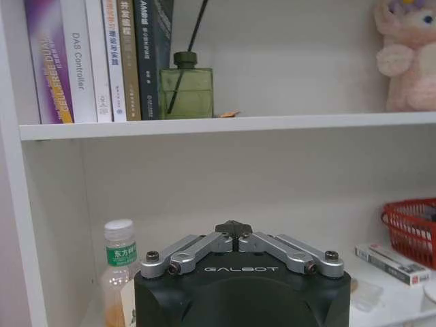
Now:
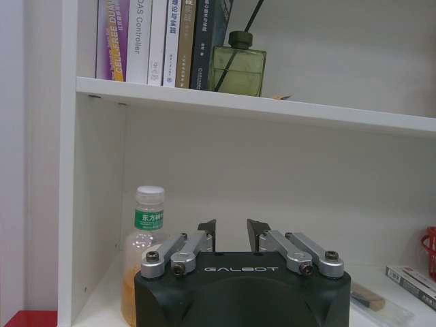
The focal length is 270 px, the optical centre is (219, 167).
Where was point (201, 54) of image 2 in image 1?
[148, 81]
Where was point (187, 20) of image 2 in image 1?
[128, 50]
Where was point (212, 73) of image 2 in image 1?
[162, 97]
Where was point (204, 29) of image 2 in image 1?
[146, 57]
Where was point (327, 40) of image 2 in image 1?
[268, 46]
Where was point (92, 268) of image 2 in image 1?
[70, 313]
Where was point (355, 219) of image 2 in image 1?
[321, 209]
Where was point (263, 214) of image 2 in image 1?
[236, 221]
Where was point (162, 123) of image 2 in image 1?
[120, 149]
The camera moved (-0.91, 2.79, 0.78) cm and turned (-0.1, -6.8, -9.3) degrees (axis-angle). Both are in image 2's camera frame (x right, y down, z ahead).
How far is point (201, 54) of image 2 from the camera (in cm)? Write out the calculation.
In image 1: (148, 81)
Lens distortion: small
Corrected for the turn = (148, 81) rotated by (0.1, 6.8, 9.3) degrees = (196, 75)
Parallax in y = 75 - 54 = 21 px
Pixels from centre = 75 - 167 = -92 px
Depth = (focal length * move down - pixels from centre * move ahead) / parallax = (270 * 2.79 - (-92) * 0.78) / 21 = (753.3 - (-71.76)) / 21 = 825.06 / 21 = 39.3 cm
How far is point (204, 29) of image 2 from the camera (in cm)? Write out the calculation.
In image 1: (146, 57)
Lens distortion: small
Corrected for the turn = (146, 57) rotated by (0.1, 6.8, 9.3) degrees = (197, 51)
Parallax in y = 51 - 29 = 22 px
Pixels from centre = 51 - 167 = -116 px
Depth = (focal length * move down - pixels from centre * move ahead) / parallax = (270 * 2.79 - (-116) * 0.78) / 22 = (753.3 - (-90.48)) / 22 = 843.78 / 22 = 38.4 cm
